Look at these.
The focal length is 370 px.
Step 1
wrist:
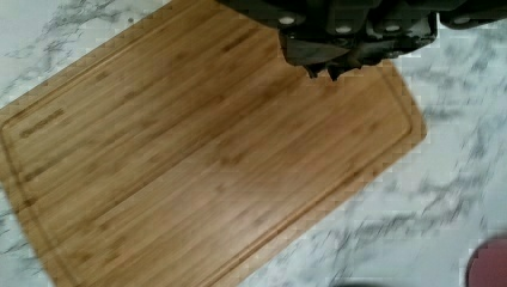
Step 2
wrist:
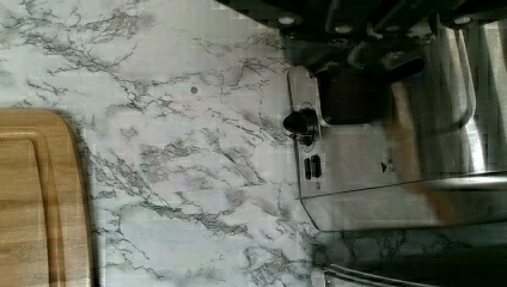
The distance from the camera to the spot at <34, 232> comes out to 0.252 meters.
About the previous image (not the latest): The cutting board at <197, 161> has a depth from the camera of 0.391 meters.
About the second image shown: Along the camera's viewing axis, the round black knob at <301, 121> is 0.271 meters out.
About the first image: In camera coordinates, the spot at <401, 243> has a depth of 0.399 meters.
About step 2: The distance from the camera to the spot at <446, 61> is 0.165 meters.
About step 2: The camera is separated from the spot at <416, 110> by 0.175 meters.
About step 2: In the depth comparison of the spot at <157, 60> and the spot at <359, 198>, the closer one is the spot at <359, 198>.
